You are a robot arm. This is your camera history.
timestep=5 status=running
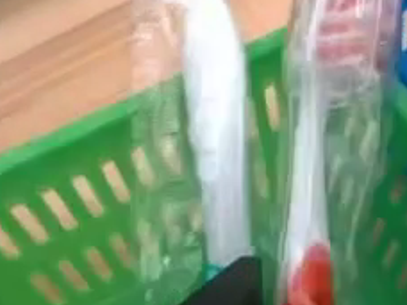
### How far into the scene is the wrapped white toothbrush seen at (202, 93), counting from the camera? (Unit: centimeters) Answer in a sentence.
The distance from the camera to the wrapped white toothbrush seen at (202, 93) is 12 cm.

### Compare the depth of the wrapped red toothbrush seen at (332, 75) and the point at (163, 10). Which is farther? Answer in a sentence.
Between the wrapped red toothbrush seen at (332, 75) and the point at (163, 10), the greater distance from the camera belongs to the point at (163, 10).

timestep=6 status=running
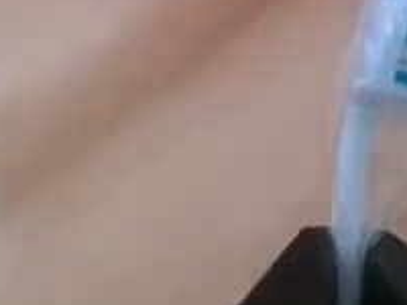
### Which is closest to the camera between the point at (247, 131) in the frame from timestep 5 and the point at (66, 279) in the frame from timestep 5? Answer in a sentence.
Comparing the point at (247, 131) in the frame from timestep 5 and the point at (66, 279) in the frame from timestep 5, the smaller distance from the camera belongs to the point at (247, 131) in the frame from timestep 5.

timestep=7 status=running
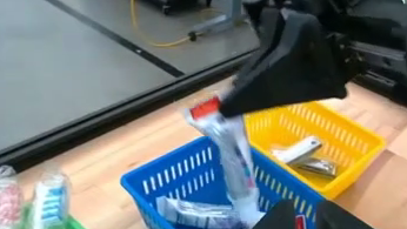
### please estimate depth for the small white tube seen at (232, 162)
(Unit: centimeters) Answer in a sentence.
The camera sees the small white tube seen at (232, 162) at a depth of 25 cm.

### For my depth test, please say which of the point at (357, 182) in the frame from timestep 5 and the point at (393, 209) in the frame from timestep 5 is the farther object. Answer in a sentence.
Depth comparison of the point at (357, 182) in the frame from timestep 5 and the point at (393, 209) in the frame from timestep 5: the farther is the point at (393, 209) in the frame from timestep 5.

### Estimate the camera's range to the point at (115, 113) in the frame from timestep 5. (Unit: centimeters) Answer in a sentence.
The point at (115, 113) in the frame from timestep 5 appears at a camera distance of 13 cm.

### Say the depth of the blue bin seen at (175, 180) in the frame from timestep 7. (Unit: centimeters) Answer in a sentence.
The blue bin seen at (175, 180) in the frame from timestep 7 is at a depth of 36 cm.

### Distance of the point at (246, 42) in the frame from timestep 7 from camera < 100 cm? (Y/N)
N

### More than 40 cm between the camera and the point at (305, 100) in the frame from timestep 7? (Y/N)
N

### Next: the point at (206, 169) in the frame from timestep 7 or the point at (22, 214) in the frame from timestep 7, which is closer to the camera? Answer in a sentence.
Of the two, the point at (206, 169) in the frame from timestep 7 and the point at (22, 214) in the frame from timestep 7, the one nearest the camera is the point at (22, 214) in the frame from timestep 7.

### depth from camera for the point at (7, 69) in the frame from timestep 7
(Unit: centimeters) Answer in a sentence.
Looking through the camera, the point at (7, 69) in the frame from timestep 7 is about 230 cm away.

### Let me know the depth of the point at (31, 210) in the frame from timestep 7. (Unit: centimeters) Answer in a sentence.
In camera coordinates, the point at (31, 210) in the frame from timestep 7 has a depth of 28 cm.

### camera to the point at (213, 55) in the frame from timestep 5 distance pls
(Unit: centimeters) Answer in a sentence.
The photo places the point at (213, 55) in the frame from timestep 5 at a depth of 12 cm.

